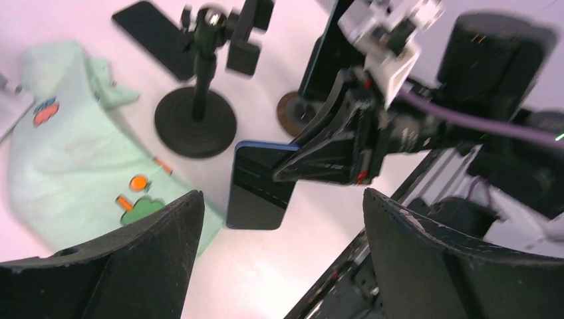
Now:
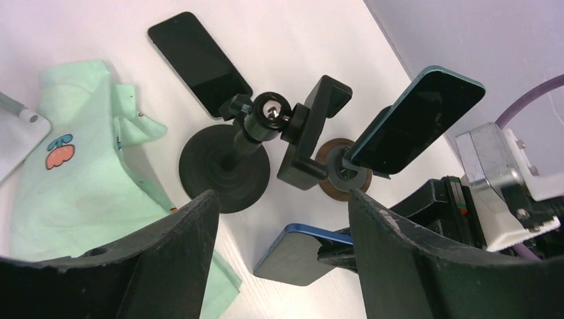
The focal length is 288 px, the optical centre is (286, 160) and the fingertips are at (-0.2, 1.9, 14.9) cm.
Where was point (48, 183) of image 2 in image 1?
[38, 136]
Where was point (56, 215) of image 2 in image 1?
[48, 161]
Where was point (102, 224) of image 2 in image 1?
[90, 169]
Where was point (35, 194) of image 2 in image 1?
[27, 147]
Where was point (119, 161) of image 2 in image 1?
[99, 108]
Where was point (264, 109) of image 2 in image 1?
[206, 18]
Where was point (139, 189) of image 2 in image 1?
[120, 133]
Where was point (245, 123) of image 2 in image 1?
[197, 41]
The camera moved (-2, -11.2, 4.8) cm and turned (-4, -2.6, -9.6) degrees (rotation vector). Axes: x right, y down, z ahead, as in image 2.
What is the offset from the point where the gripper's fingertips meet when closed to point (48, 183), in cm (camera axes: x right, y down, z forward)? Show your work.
Match in image 1: (38, 136)
Lens distortion: small
Without the rotation = (38, 136) rotated by (4, 2.6, 9.6) degrees = (66, 78)
Parallax in y = 78 - 183 = -105 px
Pixels from centre = 78 - 160 = -82 px
Depth = (focal length · move down - pixels from centre · move ahead) / parallax = (288 · (-11.2) - (-82) · 4.8) / (-105) = (-3225.6 - (-393.6)) / (-105) = -2832 / (-105) = 27.0 cm
Right of the camera ≈ -22.6 cm
Down from the camera ≈ 2.2 cm
Offset = (right, down, depth) - fingertips = (-22.6, 2.2, 27.0) - (-0.2, 1.9, 14.9) = (-22.4, 0.3, 12.1) cm
Between the fingers? no
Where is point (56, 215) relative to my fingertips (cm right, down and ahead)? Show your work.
Match in image 1: (48, 161)
Lens distortion: small
Without the rotation = (48, 161) rotated by (4, 2.6, 9.6) degrees = (72, 104)
Parallax in y = 104 - 215 = -111 px
Pixels from centre = 104 - 160 = -56 px
Depth = (focal length · move down - pixels from centre · move ahead) / parallax = (288 · (-11.2) - (-56) · 4.8) / (-111) = (-3225.6 - (-268.8)) / (-111) = -2956.8 / (-111) = 26.6 cm
Right of the camera ≈ -21.5 cm
Down from the camera ≈ 5.2 cm
Offset = (right, down, depth) - fingertips = (-21.5, 5.2, 26.6) - (-0.2, 1.9, 14.9) = (-21.3, 3.3, 11.7) cm
Between the fingers? no
